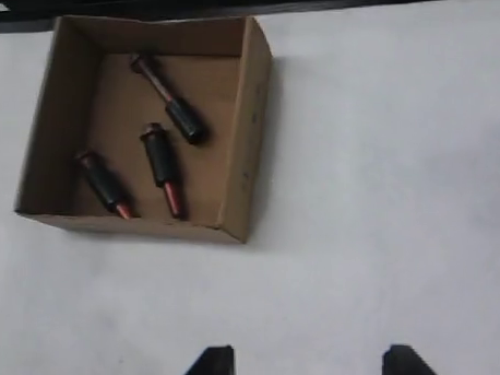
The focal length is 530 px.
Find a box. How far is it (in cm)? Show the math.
Location: (246, 125)
Opposite edges: (37, 106), (262, 136)
Size in the image = sqrt((262 - 37)**2 + (136 - 106)**2) = 227 px
Physical size ~ 15.6 cm
Depth = focal length * physical size / size in the image = 530 * 15.6 / 227 = 36.4 cm
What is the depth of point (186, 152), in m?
0.40
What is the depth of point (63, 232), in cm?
40.6
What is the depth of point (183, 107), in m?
0.39
